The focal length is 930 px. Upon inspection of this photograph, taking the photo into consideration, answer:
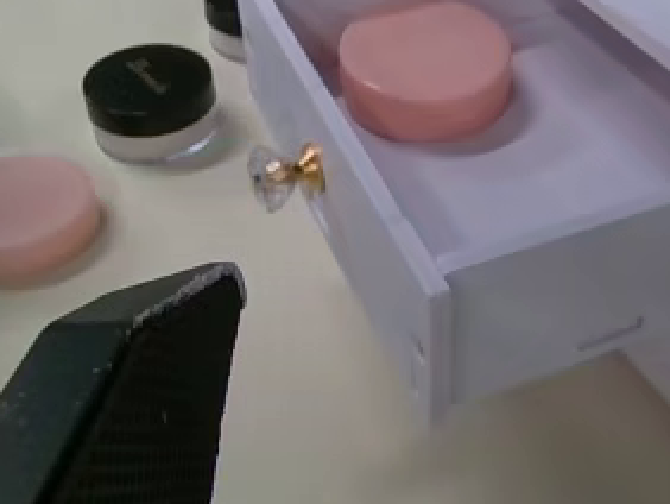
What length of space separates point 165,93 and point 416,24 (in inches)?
5.74

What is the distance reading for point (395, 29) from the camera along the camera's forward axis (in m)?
0.30

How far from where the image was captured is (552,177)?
10.77 inches

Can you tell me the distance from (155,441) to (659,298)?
6.72 inches

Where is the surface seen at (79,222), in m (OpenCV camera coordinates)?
(-0.098, -0.012, 0.377)

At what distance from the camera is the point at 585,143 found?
0.28m

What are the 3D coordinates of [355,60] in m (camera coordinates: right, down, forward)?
(0.006, -0.059, 0.289)

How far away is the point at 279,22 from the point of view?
27.0 cm

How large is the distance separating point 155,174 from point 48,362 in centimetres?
34.3

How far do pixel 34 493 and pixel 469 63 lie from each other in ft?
0.80

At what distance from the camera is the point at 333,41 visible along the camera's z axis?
0.31m

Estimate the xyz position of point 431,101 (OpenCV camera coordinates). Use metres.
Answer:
(0.028, -0.045, 0.275)

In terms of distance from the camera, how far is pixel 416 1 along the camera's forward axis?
1.013ft

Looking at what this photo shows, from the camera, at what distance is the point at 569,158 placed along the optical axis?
28.0 centimetres

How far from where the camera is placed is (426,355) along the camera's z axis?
0.20m

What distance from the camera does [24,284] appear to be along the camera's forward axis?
0.37 m
